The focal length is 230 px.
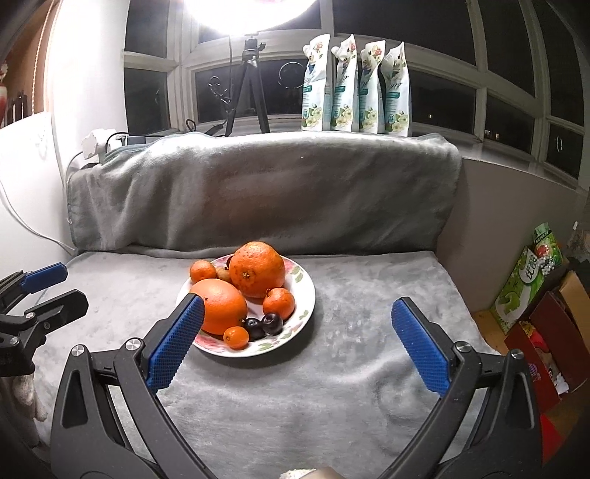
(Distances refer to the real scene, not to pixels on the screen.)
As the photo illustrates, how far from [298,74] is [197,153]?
0.87m

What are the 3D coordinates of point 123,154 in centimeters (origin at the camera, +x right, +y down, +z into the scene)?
(-31.8, -14.4, 30.9)

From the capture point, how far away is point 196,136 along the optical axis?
32.6 centimetres

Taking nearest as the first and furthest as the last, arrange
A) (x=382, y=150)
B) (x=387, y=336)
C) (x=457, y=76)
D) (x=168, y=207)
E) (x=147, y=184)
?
(x=387, y=336) → (x=382, y=150) → (x=147, y=184) → (x=168, y=207) → (x=457, y=76)

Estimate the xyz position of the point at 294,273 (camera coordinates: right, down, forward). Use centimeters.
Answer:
(-0.3, 5.6, 30.9)

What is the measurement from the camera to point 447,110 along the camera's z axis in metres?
0.90

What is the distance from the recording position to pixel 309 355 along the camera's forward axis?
222mm

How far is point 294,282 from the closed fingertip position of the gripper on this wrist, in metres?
0.17

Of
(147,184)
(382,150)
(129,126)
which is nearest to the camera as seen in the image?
(382,150)

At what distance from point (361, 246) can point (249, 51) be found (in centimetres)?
41.5

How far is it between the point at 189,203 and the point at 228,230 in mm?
80

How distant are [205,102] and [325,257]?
3.468ft

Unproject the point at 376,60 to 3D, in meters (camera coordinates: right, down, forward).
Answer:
(0.171, -0.369, 0.361)

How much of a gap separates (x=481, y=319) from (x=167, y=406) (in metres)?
0.77

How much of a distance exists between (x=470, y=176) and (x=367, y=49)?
351 millimetres

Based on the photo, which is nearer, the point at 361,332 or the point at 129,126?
the point at 361,332

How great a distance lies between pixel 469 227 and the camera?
0.36 m

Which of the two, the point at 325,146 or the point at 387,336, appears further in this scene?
the point at 325,146

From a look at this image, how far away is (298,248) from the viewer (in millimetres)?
384

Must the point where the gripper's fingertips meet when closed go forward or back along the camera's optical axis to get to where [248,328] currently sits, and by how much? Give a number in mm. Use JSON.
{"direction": "forward", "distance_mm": 102}

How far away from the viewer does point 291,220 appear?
35.9cm

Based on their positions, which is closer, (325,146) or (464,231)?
(325,146)

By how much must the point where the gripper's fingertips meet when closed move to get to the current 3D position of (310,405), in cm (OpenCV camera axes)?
(1.2, 12.7, 4.0)

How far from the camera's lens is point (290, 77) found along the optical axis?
895 mm

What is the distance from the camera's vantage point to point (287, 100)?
965 mm

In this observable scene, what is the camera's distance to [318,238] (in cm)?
37.2

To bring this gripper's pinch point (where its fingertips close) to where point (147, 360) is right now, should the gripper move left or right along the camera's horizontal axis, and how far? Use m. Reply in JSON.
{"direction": "left", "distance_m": 0.054}
